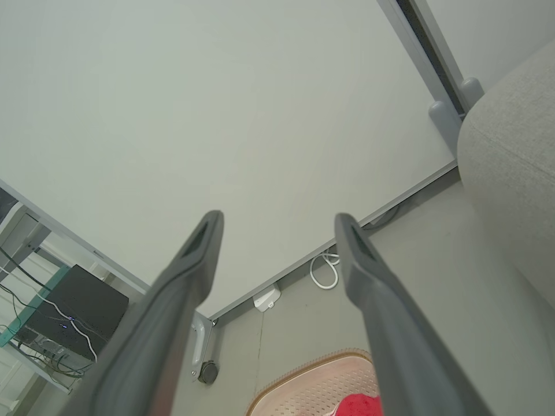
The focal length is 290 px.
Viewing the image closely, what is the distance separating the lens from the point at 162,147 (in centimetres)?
69.1

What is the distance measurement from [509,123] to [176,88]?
0.601m

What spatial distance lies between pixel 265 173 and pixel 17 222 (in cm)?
72.8

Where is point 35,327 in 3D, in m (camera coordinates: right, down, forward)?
(-1.315, 0.653, 1.499)

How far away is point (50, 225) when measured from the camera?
2.653 ft

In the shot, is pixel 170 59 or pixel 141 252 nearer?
pixel 170 59

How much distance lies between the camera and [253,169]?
2.355 feet

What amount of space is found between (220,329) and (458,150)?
3.207ft

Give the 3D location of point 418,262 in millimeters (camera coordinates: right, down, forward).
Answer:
(340, 132, 672)

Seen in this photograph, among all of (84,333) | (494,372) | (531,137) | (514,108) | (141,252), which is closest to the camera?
(531,137)

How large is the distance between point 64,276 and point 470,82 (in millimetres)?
2261

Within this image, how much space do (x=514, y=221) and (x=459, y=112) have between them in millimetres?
465

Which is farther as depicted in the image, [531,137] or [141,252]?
[141,252]

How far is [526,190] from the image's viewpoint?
0.262 meters

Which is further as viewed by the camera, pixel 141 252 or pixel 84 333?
pixel 84 333

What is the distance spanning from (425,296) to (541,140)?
440mm

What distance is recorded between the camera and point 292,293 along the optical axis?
91.7cm

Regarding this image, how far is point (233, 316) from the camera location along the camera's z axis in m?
1.061

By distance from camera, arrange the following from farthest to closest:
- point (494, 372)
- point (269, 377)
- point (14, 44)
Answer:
point (269, 377) → point (14, 44) → point (494, 372)

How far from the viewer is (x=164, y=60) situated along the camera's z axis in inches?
23.25

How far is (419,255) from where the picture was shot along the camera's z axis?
683 millimetres

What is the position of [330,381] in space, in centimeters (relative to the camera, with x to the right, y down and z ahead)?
(9.6, 31.5, 50.5)

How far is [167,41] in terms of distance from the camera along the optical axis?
57.1 cm
